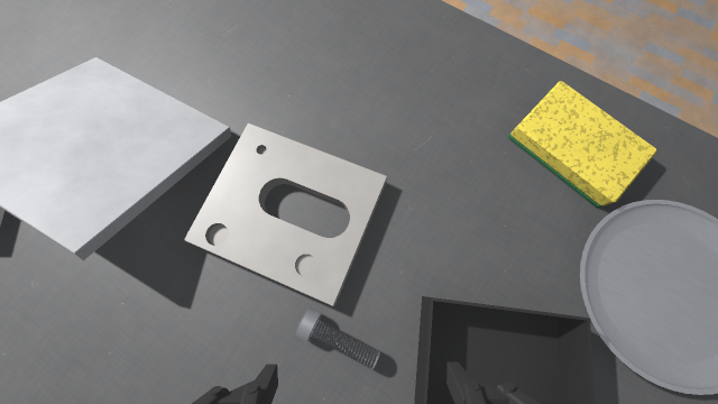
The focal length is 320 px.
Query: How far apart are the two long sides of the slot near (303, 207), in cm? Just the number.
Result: 4
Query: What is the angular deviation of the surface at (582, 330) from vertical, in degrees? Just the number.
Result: 1
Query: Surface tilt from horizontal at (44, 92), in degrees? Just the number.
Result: 23
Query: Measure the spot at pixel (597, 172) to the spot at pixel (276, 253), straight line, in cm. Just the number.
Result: 29
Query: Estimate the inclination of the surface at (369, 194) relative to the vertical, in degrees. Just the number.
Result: 90
